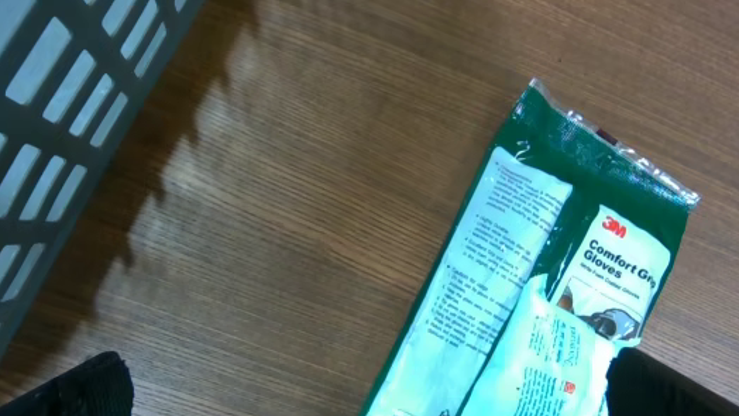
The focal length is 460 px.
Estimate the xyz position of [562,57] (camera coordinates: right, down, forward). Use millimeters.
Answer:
(124, -97, 295)

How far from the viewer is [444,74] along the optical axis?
28.2 cm

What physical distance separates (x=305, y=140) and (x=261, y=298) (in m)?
0.09

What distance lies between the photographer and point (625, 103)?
0.30 metres

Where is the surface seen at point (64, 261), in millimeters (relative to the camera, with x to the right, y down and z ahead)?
(-161, 28, 240)

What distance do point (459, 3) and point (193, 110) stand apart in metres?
0.17

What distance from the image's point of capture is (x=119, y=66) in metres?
0.18

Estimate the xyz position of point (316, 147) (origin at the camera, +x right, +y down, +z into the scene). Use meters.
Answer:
(-0.031, -0.035, 0.266)

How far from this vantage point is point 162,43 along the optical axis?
0.711ft

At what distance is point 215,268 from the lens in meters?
0.25

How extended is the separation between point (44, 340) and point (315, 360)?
0.14 metres

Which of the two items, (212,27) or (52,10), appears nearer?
(52,10)

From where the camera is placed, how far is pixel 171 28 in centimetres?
22.2

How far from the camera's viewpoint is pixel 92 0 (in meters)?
0.14

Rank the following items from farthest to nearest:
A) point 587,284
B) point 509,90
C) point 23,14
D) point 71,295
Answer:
point 509,90 → point 587,284 → point 71,295 → point 23,14

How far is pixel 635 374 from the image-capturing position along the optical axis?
8.4cm

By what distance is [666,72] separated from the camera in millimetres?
305

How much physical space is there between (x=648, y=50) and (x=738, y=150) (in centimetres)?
9.2

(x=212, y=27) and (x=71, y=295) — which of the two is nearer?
(x=71, y=295)

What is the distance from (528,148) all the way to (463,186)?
0.04m

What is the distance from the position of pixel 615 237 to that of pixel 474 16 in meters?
0.16

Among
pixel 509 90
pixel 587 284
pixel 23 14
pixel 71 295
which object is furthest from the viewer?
pixel 509 90
